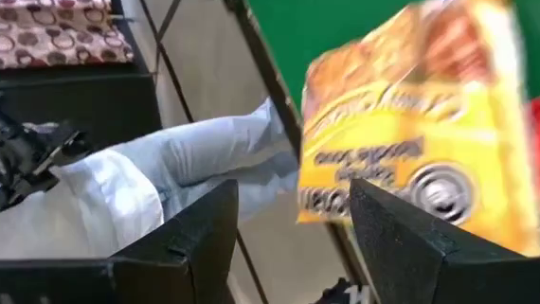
### From where the camera stands, is the point at (168,17) or the point at (371,83) closer?
the point at (371,83)

### Figure out whether the point at (400,281) or the point at (8,6) is nearer the camera.
the point at (400,281)

### i need the depth for the point at (358,264)
No need to be exact.
about 0.26 m

### Depth to the point at (361,234), please. No need to be exact.
about 0.10 m

